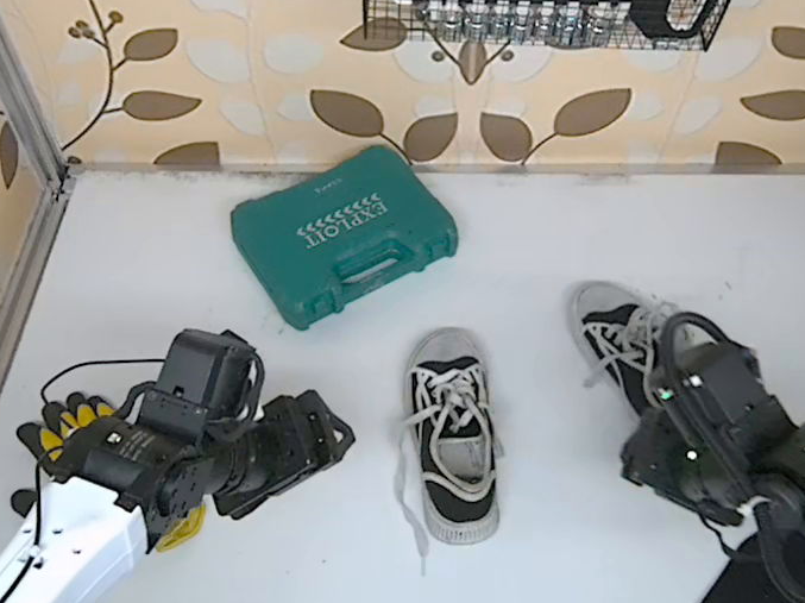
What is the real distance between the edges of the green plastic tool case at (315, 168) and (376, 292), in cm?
19.3
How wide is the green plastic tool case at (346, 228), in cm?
24.6
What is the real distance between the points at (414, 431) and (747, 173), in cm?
63.4
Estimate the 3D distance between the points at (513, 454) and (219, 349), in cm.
44.5
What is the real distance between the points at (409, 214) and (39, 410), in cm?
49.5
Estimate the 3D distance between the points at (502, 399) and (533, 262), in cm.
22.3
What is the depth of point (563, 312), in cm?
107.2
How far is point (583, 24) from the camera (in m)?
0.893
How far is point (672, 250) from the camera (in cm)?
114.0
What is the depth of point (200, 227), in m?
1.179
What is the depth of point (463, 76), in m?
1.148
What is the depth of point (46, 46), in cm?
111.6
